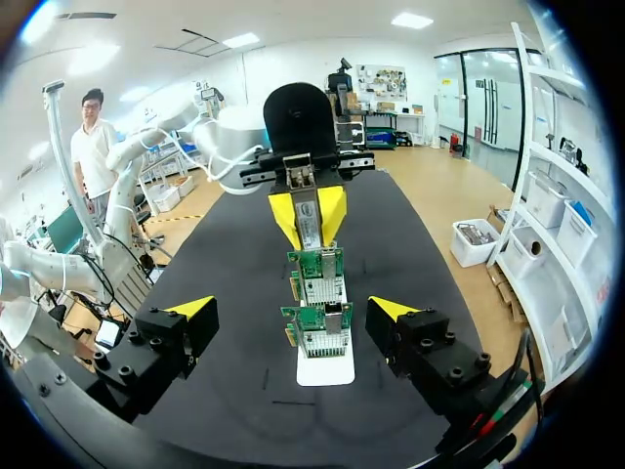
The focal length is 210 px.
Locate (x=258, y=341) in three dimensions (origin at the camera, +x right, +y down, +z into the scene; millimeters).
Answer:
(-67, 180, 290)

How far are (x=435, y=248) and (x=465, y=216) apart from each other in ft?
5.847

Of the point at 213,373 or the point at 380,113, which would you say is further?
the point at 380,113

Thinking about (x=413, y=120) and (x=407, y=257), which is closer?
(x=407, y=257)

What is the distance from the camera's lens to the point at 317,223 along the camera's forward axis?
0.398ft

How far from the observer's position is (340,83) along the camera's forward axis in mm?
1964

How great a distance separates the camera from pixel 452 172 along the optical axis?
236.1cm

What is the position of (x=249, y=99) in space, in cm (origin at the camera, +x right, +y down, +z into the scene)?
(-100.6, -256.7, 342.6)

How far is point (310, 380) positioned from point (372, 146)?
12.753 ft

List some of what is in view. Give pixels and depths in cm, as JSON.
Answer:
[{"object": "module", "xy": [308, 237], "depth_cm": 12.8}]

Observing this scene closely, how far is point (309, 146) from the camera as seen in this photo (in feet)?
0.660

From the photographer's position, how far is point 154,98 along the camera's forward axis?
3.333 meters

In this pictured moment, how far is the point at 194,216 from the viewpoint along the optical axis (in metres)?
2.415

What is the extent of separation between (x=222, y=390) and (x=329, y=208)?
297 millimetres

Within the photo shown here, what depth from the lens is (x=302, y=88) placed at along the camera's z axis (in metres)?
0.163

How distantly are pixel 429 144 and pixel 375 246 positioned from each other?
174.58 inches

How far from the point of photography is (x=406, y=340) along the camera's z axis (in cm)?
6.2

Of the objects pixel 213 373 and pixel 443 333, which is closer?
pixel 443 333
